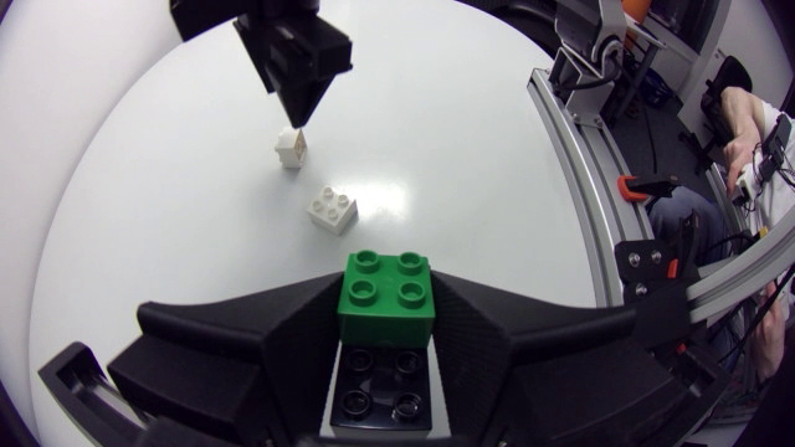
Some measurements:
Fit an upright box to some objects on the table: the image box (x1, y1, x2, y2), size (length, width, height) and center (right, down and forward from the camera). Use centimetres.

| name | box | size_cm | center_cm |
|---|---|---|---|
| white toy brick | [307, 186, 357, 235] | [3.4, 3.2, 2.2] | [-5.6, -0.9, 24.0] |
| white toy brick | [275, 127, 307, 169] | [2.6, 2.6, 3.3] | [-10.4, -7.3, 26.5] |

